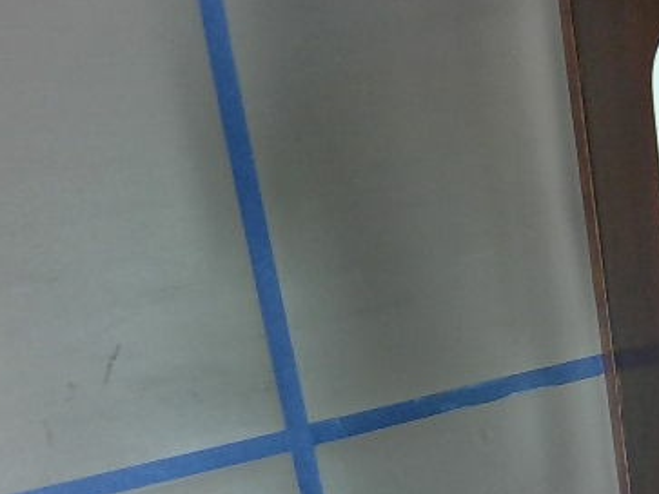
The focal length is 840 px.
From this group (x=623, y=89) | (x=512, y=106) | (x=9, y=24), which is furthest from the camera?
(x=512, y=106)

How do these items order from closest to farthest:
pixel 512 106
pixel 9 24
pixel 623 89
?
1. pixel 623 89
2. pixel 9 24
3. pixel 512 106

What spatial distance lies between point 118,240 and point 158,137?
46mm

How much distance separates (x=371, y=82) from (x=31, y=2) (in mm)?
140

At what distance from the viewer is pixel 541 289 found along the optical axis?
1.259 feet

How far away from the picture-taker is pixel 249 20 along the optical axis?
36.0 centimetres

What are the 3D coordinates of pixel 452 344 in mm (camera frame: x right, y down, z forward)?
(56, 44, 380)

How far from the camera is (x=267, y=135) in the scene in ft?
1.195

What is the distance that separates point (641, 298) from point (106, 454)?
235 millimetres

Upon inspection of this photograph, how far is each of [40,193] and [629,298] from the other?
0.250 meters

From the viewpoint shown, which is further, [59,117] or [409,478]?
[409,478]

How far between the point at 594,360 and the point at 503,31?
15.9 cm

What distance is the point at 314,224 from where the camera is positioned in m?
0.369

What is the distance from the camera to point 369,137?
0.369m

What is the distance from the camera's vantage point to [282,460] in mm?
375

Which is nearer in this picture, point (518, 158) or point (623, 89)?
point (623, 89)

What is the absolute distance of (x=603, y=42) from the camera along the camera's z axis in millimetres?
337

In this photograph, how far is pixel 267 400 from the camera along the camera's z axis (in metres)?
0.372

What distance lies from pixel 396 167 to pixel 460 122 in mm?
35

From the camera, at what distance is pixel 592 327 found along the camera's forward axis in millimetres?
388

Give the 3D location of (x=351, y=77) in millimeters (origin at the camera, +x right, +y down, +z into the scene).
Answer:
(10, -74, 366)

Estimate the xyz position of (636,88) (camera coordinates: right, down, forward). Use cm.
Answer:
(11.7, -6.1, 31.4)
